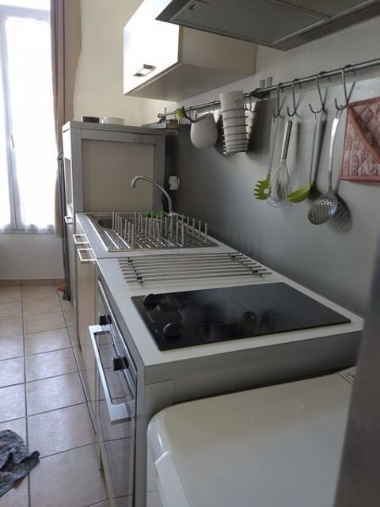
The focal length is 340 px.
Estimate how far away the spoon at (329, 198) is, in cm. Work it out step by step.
Edges: (339, 112), (310, 223)
Physical size across the view ≈ 31.7 cm
Size in pixels = √((339 - 310)² + (223 - 112)²) = 115 px
Distance from the camera = focal length · physical size / size in pixels = 340 · 31.7 / 115 = 93.7 cm
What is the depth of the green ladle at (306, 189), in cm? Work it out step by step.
Edges: (319, 113), (289, 202)
Physical size across the view ≈ 28.9 cm
Size in pixels = √((319 - 289)² + (202 - 113)²) = 94 px
Distance from the camera = focal length · physical size / size in pixels = 340 · 28.9 / 94 = 104.5 cm
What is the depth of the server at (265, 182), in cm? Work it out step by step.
Edges: (274, 116), (263, 200)
Physical size across the view ≈ 29.6 cm
Size in pixels = √((274 - 263)² + (200 - 116)²) = 85 px
Distance from the camera = focal length · physical size / size in pixels = 340 · 29.6 / 85 = 118.4 cm
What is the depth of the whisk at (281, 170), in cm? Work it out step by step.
Edges: (292, 121), (275, 206)
Physical size across the view ≈ 28.9 cm
Size in pixels = √((292 - 275)² + (206 - 121)²) = 87 px
Distance from the camera = focal length · physical size / size in pixels = 340 · 28.9 / 87 = 112.9 cm
